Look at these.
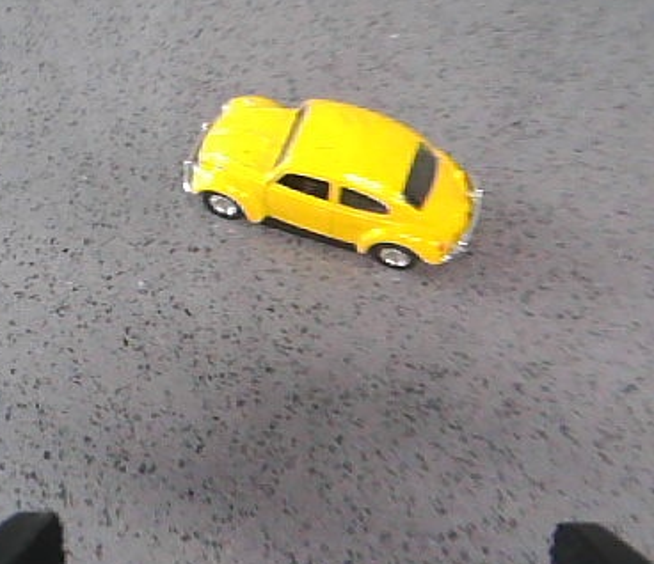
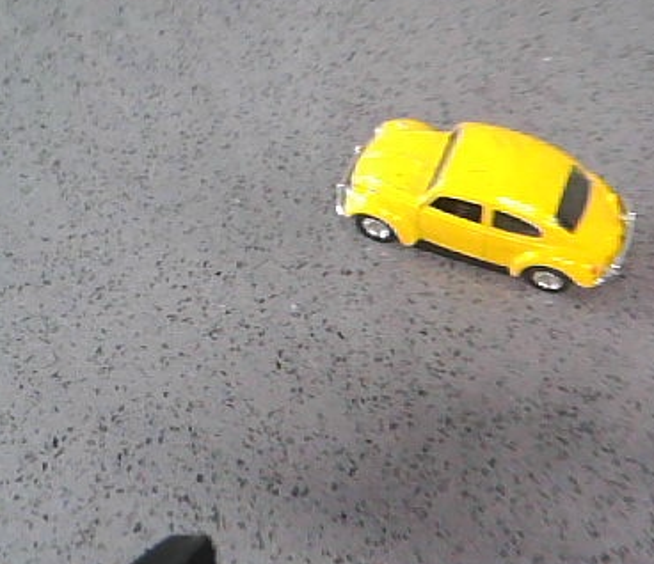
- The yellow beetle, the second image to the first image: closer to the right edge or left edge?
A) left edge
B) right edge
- A)
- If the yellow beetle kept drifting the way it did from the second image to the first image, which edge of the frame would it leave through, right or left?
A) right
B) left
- B)
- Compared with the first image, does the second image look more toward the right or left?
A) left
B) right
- A)
